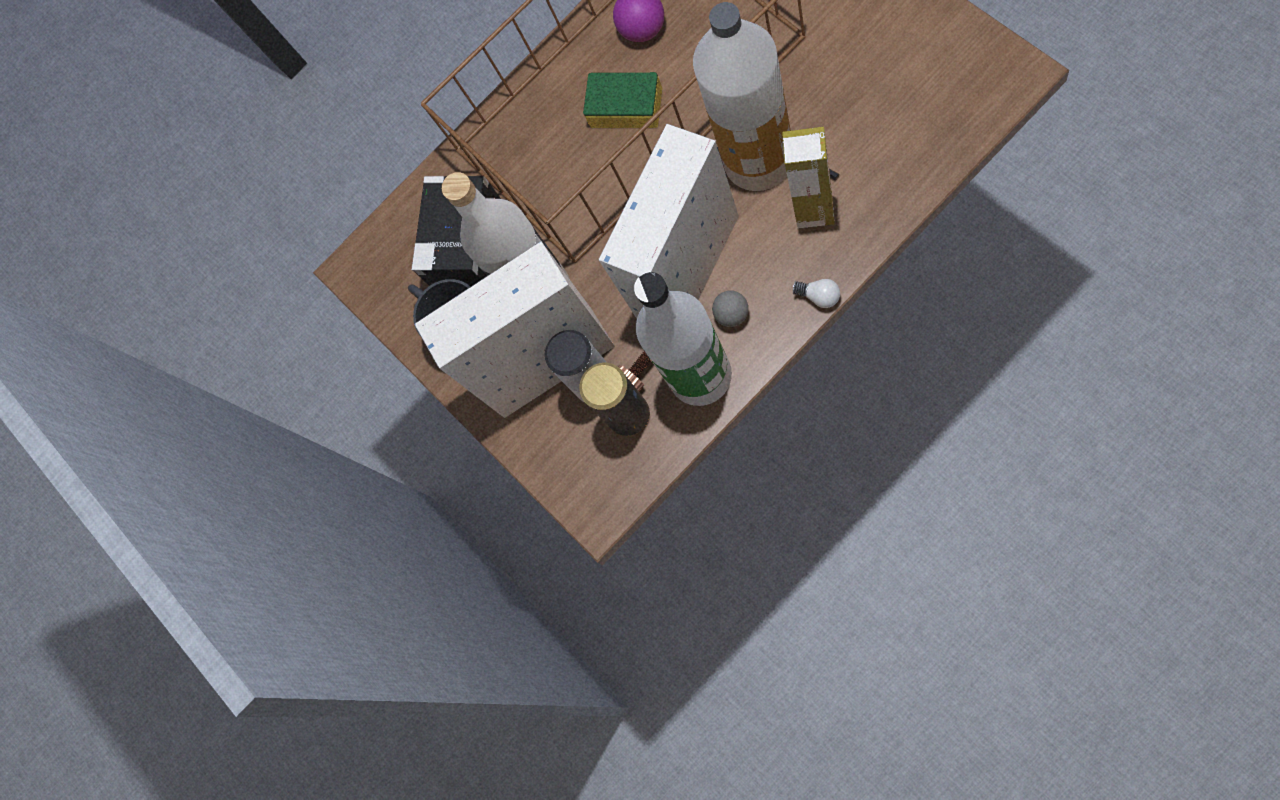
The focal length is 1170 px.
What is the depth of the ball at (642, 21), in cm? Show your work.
True span ~ 6.3 cm
Edge pixels: (613, 21), (663, 21)
Apparent span = 663 - 613 = 50 px
Distance = focal length * true span / apparent span = 1170 * 6.3 / 50 = 147.4 cm
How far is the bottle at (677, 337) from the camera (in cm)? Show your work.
True span ~ 7.3 cm
Edge pixels: (647, 353), (710, 321)
Apparent span = sqrt((710 - 647)**2 + (353 - 321)**2) = 71 px
Distance = focal length * true span / apparent span = 1170 * 7.3 / 71 = 120.3 cm
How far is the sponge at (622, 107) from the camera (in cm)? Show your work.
True span ~ 6.9 cm
Edge pixels: (622, 72), (622, 127)
Apparent span = 127 - 72 = 55 px
Distance = focal length * true span / apparent span = 1170 * 6.9 / 55 = 146.8 cm
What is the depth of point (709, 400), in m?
1.363
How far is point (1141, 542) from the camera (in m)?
2.026
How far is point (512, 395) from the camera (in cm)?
137.9
